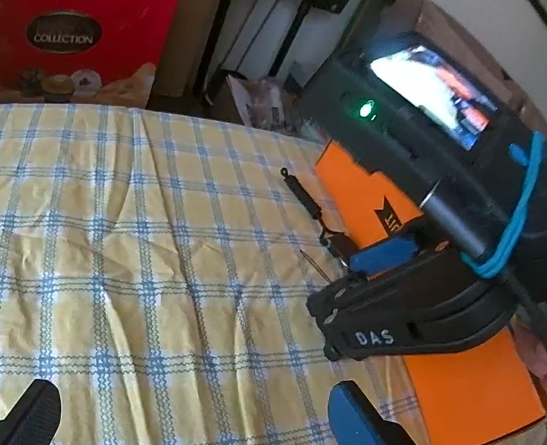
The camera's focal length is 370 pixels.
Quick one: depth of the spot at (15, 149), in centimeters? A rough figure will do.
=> approximately 21 cm
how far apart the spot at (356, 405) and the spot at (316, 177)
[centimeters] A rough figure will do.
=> approximately 28 cm
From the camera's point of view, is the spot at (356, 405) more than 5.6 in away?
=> no
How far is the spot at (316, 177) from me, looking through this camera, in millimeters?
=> approximately 351 mm
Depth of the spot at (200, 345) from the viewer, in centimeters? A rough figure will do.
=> approximately 18 cm
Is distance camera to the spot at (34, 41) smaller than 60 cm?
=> yes
